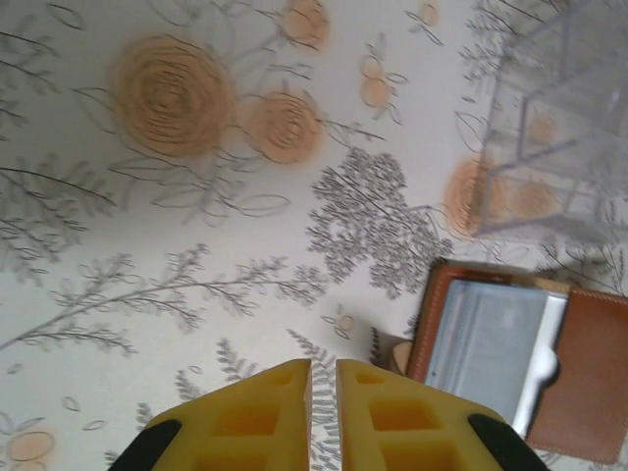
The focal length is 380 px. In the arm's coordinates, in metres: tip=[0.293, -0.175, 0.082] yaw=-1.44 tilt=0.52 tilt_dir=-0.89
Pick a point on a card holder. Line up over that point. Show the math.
Card holder: at (581, 417)
Spot straight below the gripper: (248, 294)
Offset right in the image ≈ 0.190 m
Offset up in the image ≈ -0.101 m
Image right, in the arm's axes = (cos(yaw), sin(yaw)) = (cos(-1.44), sin(-1.44)) = (0.130, -0.991)
Image up, in the arm's axes = (-sin(yaw), cos(yaw)) = (0.991, 0.130)
Move = offset right × image right + offset up × image up = 0.190 × (0.130, -0.991) + (-0.101) × (0.991, 0.130) = (-0.075, -0.201) m
New position = tip + move = (0.293, -0.175) + (-0.075, -0.201) = (0.218, -0.376) m
Distance to move = √((-0.075)² + (-0.201)²) = 0.215 m
Lined up already (within 0.02 m)? 0.215 ≥ 0.02, so no
